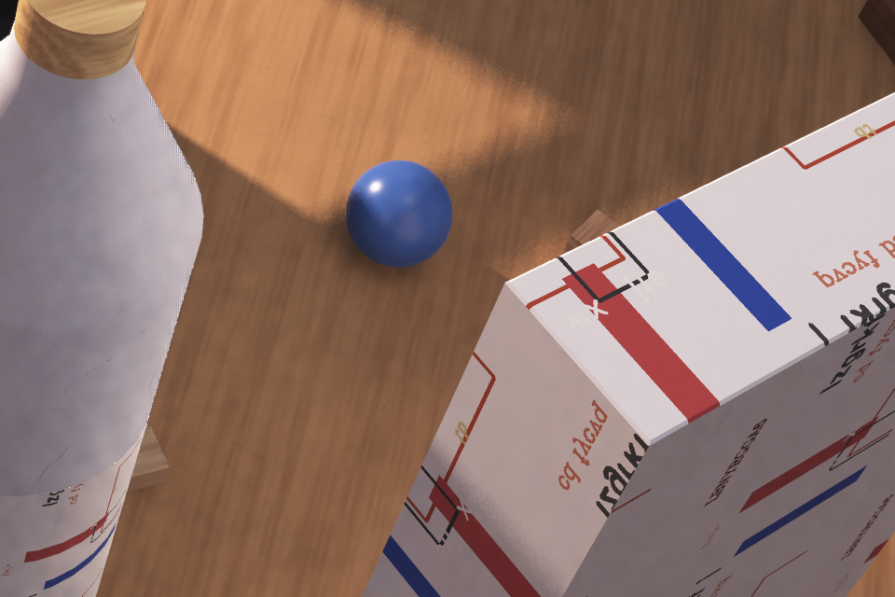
distance from camera to the ball at column 399, row 214? No need to be exact.
Answer:
0.94 m.
Which of these is closer to the viewer: point column 780, row 120 or point column 429, row 212?
Answer:
Point column 429, row 212.
Between point column 375, row 62 and point column 137, row 484, which is further from where the shot was taken?
Answer:
Point column 375, row 62.
Could you tell me how far apart the ball at column 399, row 214 and point column 375, row 62 really are? No need to be exact.
Answer:
0.12 m.
What's the depth of point column 294, row 385 in this frame? No need to be exact.
Answer:
0.92 m.
Tell me how far into the scene point column 863, row 590 sits, measured from the camera. No need to be exact.
Answer:
0.93 m.
